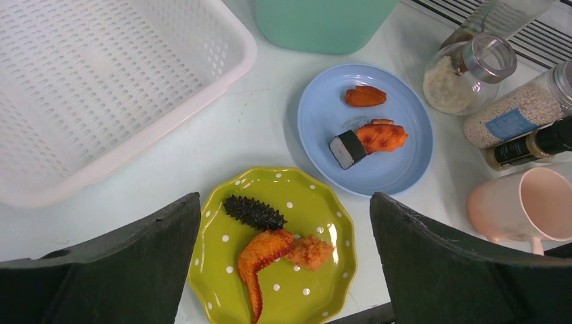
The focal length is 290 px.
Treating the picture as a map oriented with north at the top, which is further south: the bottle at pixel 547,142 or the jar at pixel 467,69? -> the bottle
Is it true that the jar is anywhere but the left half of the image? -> yes
